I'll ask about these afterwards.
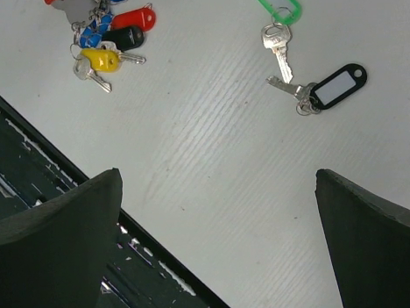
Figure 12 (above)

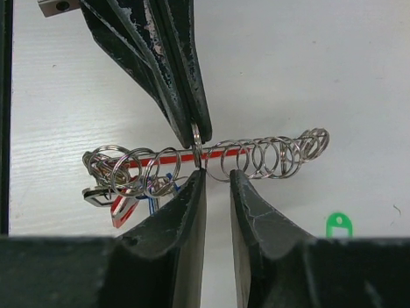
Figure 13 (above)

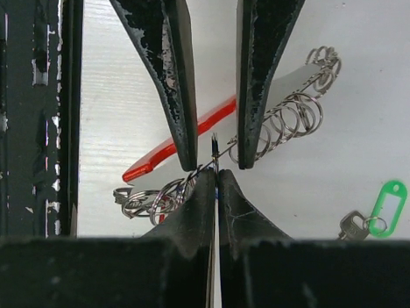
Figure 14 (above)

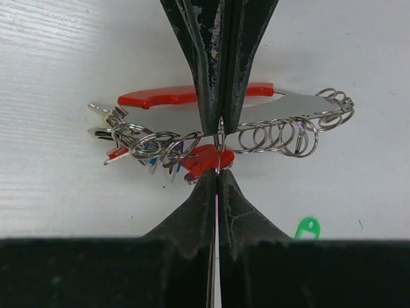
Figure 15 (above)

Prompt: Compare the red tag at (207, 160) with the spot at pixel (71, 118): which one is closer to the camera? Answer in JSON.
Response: {"estimate": "red tag at (207, 160)"}

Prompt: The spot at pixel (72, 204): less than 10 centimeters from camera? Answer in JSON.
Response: {"estimate": false}

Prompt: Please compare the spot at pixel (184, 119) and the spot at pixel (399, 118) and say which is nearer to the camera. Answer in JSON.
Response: {"estimate": "spot at pixel (184, 119)"}

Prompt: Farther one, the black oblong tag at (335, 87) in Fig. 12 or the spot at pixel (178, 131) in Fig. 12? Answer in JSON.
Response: {"estimate": "spot at pixel (178, 131) in Fig. 12"}

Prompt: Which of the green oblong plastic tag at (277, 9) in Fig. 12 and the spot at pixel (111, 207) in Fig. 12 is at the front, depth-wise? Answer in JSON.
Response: {"estimate": "spot at pixel (111, 207) in Fig. 12"}

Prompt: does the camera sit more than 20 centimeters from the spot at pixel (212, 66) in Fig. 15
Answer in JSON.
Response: {"estimate": false}

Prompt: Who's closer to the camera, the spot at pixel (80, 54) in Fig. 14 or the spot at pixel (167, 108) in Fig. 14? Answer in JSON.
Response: {"estimate": "spot at pixel (167, 108) in Fig. 14"}

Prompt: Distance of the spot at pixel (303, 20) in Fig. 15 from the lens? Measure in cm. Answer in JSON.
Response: {"estimate_cm": 26.7}

